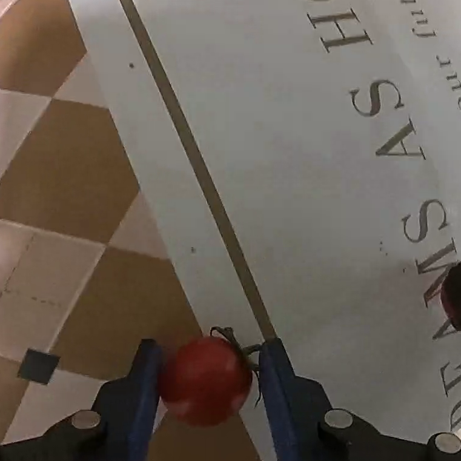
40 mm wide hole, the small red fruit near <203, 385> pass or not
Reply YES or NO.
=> YES
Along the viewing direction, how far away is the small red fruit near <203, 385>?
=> 105 mm
